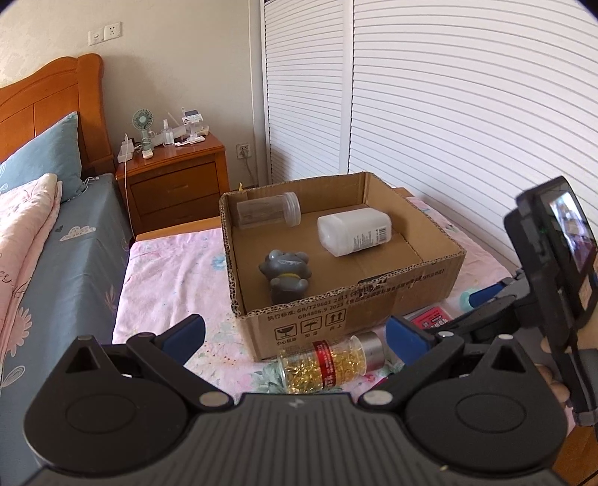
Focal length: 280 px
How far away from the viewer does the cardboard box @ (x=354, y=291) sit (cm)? 23.7
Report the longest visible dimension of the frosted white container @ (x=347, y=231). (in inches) 3.9
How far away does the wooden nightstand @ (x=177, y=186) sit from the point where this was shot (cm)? 106.5
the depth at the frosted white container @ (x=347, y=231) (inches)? 13.4
